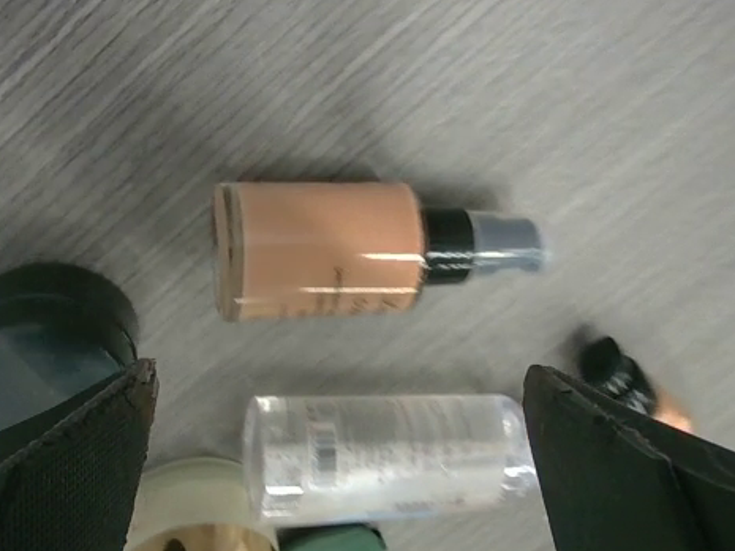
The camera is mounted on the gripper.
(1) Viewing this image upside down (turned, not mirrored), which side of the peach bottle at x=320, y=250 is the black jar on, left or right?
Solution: right
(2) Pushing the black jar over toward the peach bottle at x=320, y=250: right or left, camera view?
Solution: right
